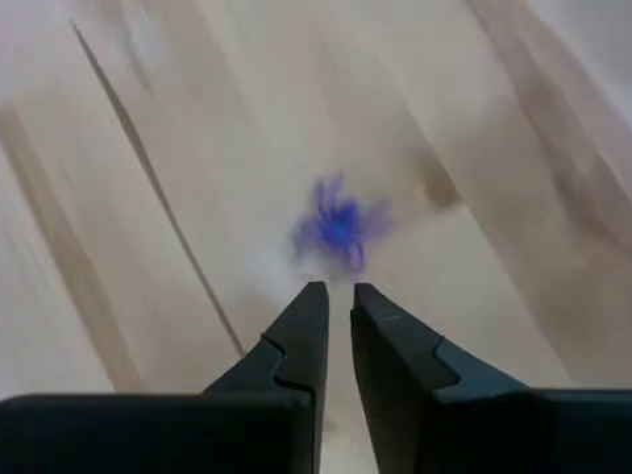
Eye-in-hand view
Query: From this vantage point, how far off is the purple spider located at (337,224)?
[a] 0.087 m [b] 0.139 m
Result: [b]
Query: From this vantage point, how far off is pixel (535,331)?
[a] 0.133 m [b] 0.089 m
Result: [a]
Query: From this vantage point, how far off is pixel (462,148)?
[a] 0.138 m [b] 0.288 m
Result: [a]
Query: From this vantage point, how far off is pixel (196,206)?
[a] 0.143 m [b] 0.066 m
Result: [a]
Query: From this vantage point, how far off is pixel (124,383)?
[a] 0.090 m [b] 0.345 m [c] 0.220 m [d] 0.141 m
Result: [d]
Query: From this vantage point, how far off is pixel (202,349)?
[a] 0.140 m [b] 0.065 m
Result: [a]
